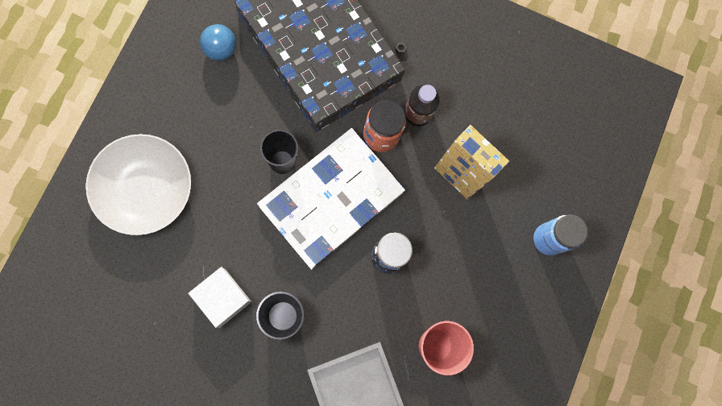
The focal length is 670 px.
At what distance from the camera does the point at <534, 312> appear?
~124 cm
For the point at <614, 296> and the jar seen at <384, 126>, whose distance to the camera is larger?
the point at <614, 296>
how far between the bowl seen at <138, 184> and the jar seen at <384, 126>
~47 cm
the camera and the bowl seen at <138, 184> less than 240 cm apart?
yes
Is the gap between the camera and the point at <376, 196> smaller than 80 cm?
no
